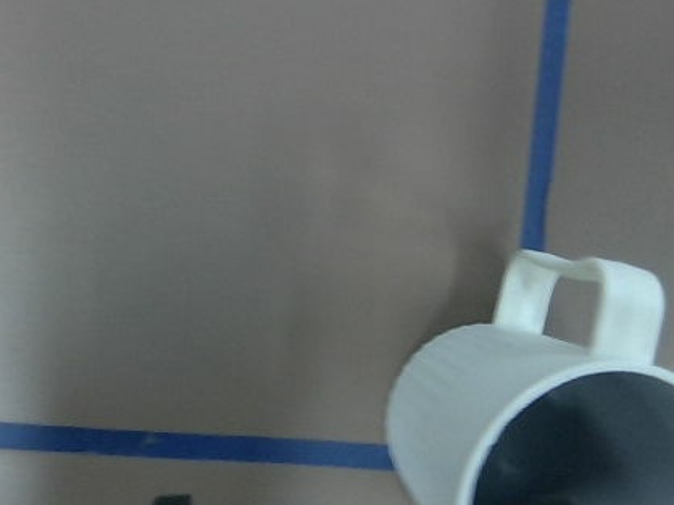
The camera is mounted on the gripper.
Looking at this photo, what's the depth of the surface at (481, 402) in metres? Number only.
0.234
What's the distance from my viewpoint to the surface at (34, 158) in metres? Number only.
0.281
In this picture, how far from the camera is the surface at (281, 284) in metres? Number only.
0.298
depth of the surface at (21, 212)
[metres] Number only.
0.282
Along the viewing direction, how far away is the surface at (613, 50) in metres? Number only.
0.310
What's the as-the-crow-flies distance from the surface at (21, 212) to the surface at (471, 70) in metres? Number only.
0.185
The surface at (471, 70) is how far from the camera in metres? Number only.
0.302
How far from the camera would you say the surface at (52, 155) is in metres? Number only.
0.282
